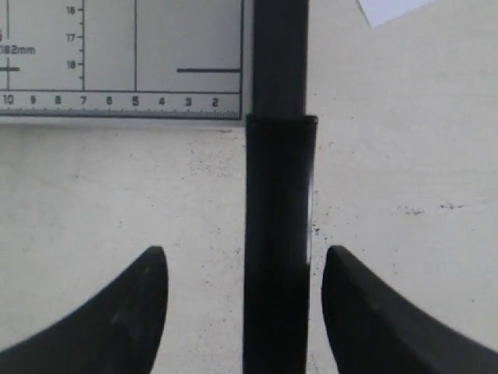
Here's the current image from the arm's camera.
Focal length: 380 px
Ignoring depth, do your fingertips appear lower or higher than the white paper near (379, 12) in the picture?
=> In the picture, the fingertips appear lower than the white paper near (379, 12).
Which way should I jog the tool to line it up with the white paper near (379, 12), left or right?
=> Confirmed: right.
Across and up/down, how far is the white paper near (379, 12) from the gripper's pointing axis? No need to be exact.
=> To center the white paper near (379, 12) on the tool axis, the gripper moves 0.06 m right and 0.08 m up.
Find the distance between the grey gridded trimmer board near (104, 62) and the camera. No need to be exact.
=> Its depth is about 0.15 m.
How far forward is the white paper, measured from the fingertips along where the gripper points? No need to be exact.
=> 0.08 m ahead.
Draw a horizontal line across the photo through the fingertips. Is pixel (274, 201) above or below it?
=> In the photo, pixel (274, 201) is above the fingertips.
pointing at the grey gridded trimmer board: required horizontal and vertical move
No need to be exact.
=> 0.05 m left and 0.06 m up to line up with the grey gridded trimmer board.
